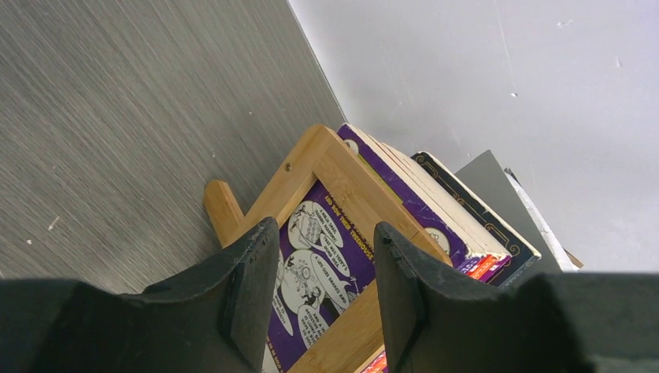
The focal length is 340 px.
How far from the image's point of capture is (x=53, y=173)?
0.800 feet

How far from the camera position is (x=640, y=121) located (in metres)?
0.385

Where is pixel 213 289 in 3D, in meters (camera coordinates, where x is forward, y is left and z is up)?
(0.074, 0.025, -0.023)

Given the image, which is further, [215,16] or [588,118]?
[588,118]

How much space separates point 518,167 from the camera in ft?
1.591

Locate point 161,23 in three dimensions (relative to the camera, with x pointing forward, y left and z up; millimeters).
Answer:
(316, 157, 153)

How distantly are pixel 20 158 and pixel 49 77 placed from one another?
0.063 meters

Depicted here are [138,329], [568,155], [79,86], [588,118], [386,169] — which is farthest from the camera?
[568,155]

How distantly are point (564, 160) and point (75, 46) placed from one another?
0.549m

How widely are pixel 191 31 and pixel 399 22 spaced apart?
25.1 cm

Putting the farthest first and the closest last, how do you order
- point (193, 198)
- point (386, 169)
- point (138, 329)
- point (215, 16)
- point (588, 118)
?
point (588, 118) > point (215, 16) > point (193, 198) > point (386, 169) > point (138, 329)

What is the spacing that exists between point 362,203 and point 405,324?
13.0 cm

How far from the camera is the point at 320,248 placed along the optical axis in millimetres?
241

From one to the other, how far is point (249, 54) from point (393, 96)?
0.709ft

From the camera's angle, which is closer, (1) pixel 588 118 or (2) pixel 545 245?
(2) pixel 545 245

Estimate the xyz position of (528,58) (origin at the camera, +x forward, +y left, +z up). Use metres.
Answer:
(0.394, -0.233, 0.150)

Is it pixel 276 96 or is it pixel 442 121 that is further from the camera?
pixel 442 121

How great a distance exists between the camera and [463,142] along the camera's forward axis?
49.9 cm

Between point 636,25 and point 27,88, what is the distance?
536 millimetres

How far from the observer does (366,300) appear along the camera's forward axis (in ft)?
0.650

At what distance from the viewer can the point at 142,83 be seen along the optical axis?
0.979ft

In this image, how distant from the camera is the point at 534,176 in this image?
0.482 meters

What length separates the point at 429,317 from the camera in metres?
0.066
